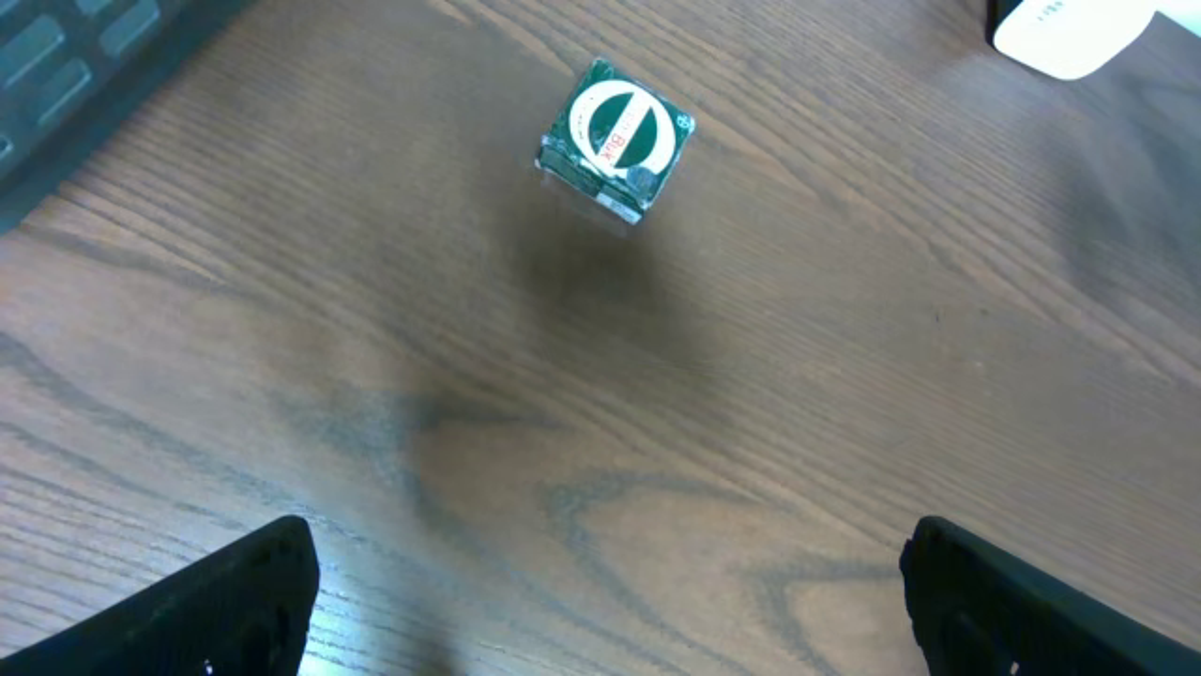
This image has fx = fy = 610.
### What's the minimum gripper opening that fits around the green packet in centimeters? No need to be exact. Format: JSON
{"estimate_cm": 6}

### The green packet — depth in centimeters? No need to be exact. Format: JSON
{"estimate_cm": 30}

